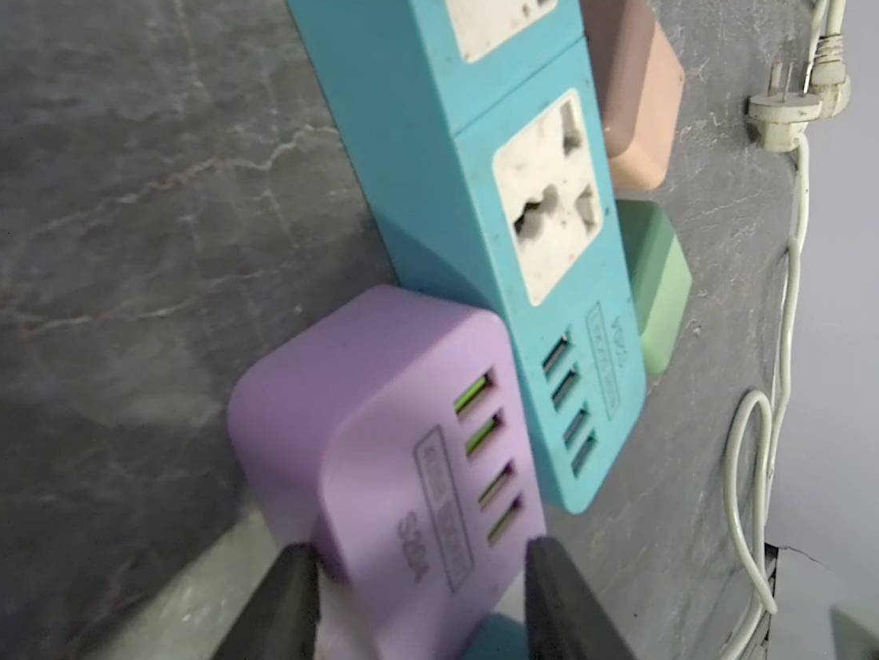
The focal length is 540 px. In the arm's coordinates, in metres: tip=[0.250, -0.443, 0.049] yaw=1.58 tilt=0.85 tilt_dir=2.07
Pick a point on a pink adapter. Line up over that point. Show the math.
Pink adapter: at (379, 432)
Spot straight below the gripper: (405, 576)
Error right in the picture ≈ -0.006 m
Error up in the picture ≈ 0.026 m
Picture right, in the arm's axes = (cos(yaw), sin(yaw)) = (cos(1.58), sin(1.58)) = (-0.009, 1.000)
Picture up, in the arm's axes = (-sin(yaw), cos(yaw)) = (-1.000, -0.009)
Move = error right × picture right + error up × picture up = -0.006 × (-0.009, 1.000) + 0.026 × (-1.000, -0.009) = (-0.026, -0.006) m
Target = tip + move = (0.250, -0.443) + (-0.026, -0.006) = (0.224, -0.449) m
Length of the move = √((-0.026)² + (-0.006)²) = 0.027 m
Already lined up (within 0.02 m)? 0.027 ≥ 0.02, so no
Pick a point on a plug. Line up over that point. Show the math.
Plug: at (638, 71)
Spot straight below the gripper: (405, 576)
Error right in the picture ≈ 0.087 m
Error up in the picture ≈ 0.094 m
Picture right, in the arm's axes = (cos(yaw), sin(yaw)) = (cos(1.58), sin(1.58)) = (-0.009, 1.000)
Picture up, in the arm's axes = (-sin(yaw), cos(yaw)) = (-1.000, -0.009)
Move = error right × picture right + error up × picture up = 0.087 × (-0.009, 1.000) + 0.094 × (-1.000, -0.009) = (-0.095, 0.086) m
Target = tip + move = (0.250, -0.443) + (-0.095, 0.086) = (0.155, -0.357) m
Length of the move = √((-0.095)² + 0.086²) = 0.128 m
Already lined up (within 0.02 m)? 0.128 ≥ 0.02, so no
